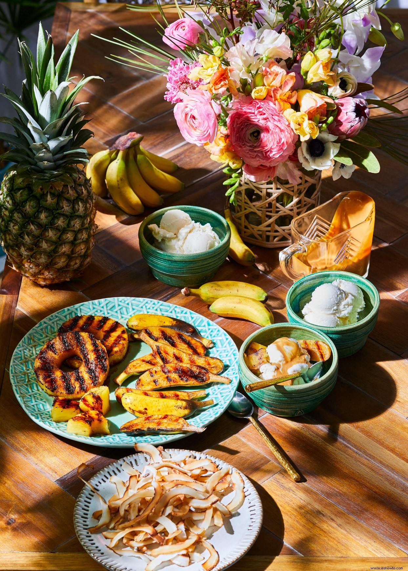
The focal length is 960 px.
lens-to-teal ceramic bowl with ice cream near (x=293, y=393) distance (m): 1.1
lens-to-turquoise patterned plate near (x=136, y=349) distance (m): 1.2
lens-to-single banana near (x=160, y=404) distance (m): 1.1
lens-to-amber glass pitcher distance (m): 1.3
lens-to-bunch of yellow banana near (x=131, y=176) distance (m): 1.4
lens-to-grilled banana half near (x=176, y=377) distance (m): 1.2
